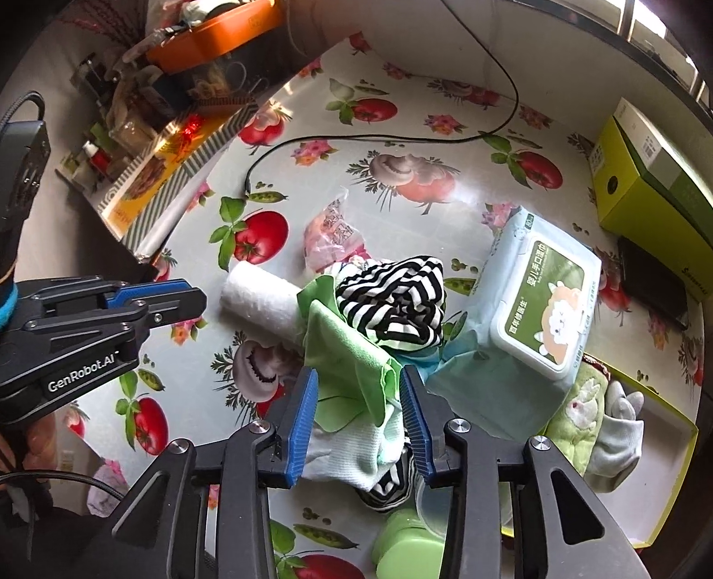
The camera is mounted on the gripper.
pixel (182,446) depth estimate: 0.061 meters
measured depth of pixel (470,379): 0.164 meters
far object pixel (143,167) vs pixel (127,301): Pixel (143,167)
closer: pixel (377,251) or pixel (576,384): Pixel (576,384)
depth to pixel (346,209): 0.277 meters
